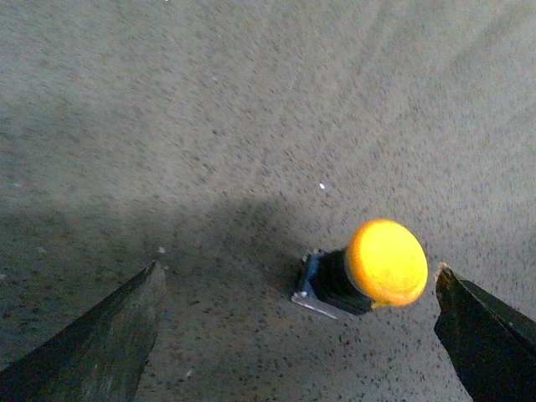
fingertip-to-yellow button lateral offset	4.1 centimeters to the right
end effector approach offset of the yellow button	3.0 centimeters
